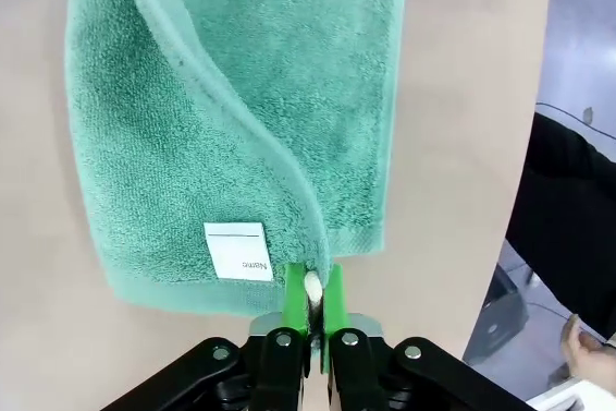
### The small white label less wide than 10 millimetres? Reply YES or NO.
NO

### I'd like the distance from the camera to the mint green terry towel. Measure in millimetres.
196 millimetres, roughly.

